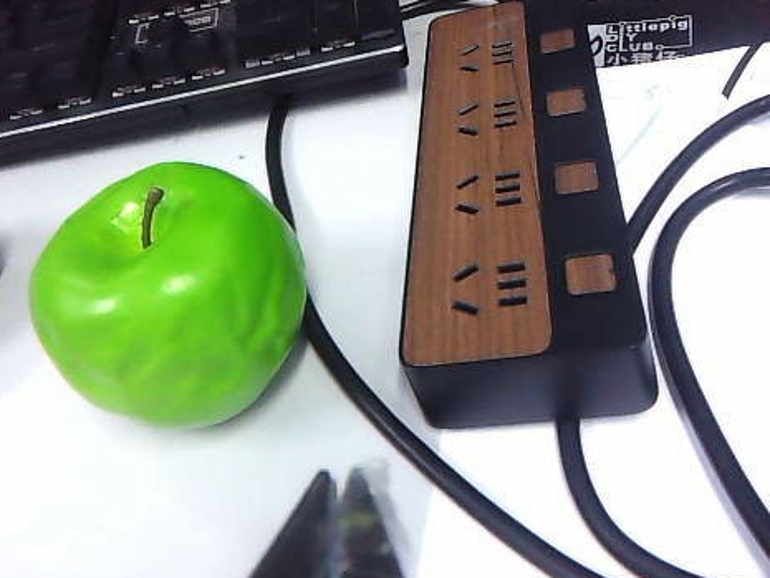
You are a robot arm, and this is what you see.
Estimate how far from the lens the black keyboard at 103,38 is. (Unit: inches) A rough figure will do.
Approximately 15 in
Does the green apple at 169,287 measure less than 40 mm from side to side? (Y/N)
N
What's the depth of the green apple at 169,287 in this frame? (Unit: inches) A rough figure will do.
Approximately 8 in
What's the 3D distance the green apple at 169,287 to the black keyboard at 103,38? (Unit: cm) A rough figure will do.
Approximately 21 cm
